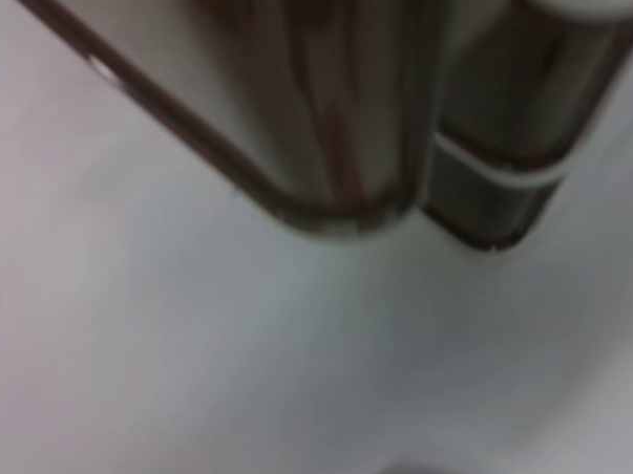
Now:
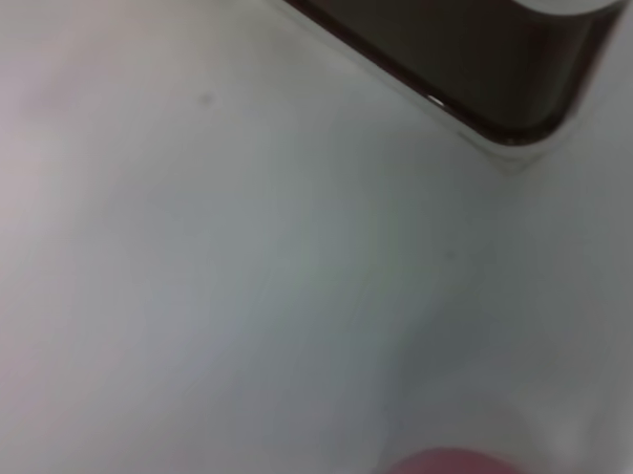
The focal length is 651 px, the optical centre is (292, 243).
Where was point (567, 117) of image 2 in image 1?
[530, 235]
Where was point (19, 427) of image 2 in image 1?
[71, 466]
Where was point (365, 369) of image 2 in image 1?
[363, 429]
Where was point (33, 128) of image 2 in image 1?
[94, 214]
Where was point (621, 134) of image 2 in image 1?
[575, 245]
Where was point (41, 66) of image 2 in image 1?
[103, 163]
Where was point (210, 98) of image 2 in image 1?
[243, 197]
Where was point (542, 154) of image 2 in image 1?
[511, 258]
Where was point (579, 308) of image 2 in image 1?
[538, 386]
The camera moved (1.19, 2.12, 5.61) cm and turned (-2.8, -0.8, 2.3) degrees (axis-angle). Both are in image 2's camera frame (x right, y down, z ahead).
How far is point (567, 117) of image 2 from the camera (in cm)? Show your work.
In image 1: (530, 235)
Lens distortion: small
Without the rotation = (530, 235) rotated by (2.8, 0.8, -2.3) degrees = (540, 193)
Parallax in y = 193 − 117 = 76 px
Pixels from centre = 193 − 243 = -50 px
Depth = (focal length × move down − pixels from centre × move ahead) / parallax = (651 × 2.12 − (-50) × 5.61) / 76 = (1380.12 − (-280.5)) / 76 = 1660.62 / 76 = 21.9 cm
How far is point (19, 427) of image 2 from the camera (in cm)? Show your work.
In image 1: (71, 466)
Lens distortion: small
Without the rotation = (71, 466) rotated by (2.8, 0.8, -2.3) degrees = (93, 438)
Parallax in x = 93 − 19 = 74 px
Pixels from centre = 93 − 292 = -199 px
Depth = (focal length × move right − pixels from centre × move ahead) / parallax = (651 × 1.19 − (-199) × 5.61) / 74 = (774.69 − (-1116.39)) / 74 = 1891.08 / 74 = 25.6 cm
